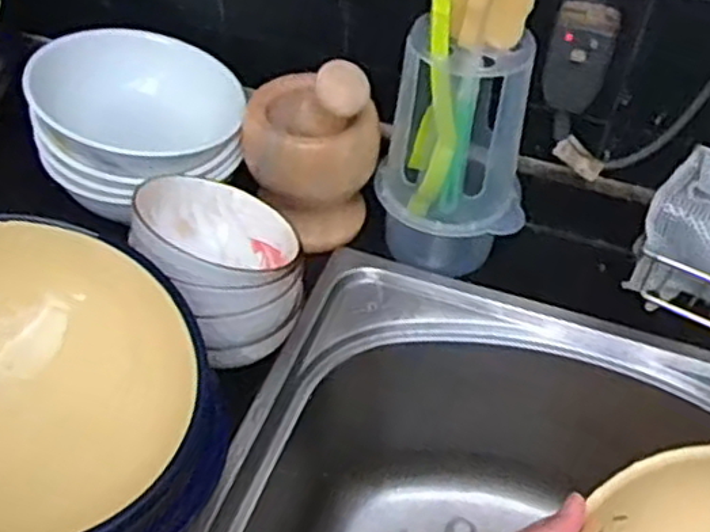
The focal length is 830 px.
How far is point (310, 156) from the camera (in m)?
0.606
